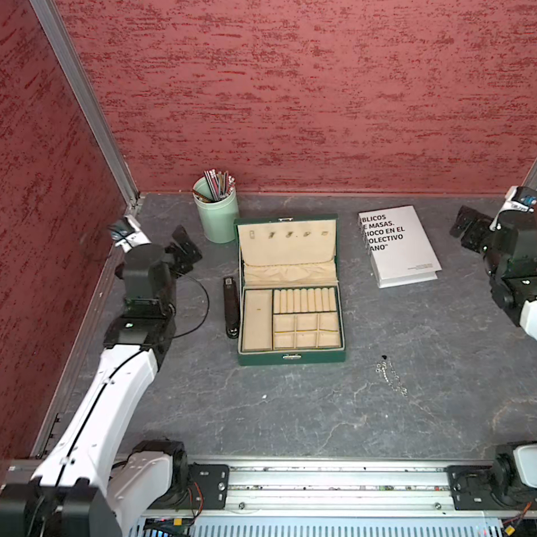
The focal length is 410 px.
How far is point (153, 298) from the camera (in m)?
0.60
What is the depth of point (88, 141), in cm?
104.7
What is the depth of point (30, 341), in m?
0.82
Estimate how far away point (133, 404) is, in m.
0.52
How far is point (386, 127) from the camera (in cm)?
108.7
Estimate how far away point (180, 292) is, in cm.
102.4
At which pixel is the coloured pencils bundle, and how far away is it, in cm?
(220, 184), 105.7 cm
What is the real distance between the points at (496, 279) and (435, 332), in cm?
34.5
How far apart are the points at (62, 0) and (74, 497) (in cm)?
91.2
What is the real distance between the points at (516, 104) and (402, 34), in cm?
36.9
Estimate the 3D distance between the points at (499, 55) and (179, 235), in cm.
80.7
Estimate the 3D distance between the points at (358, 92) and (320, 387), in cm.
69.0
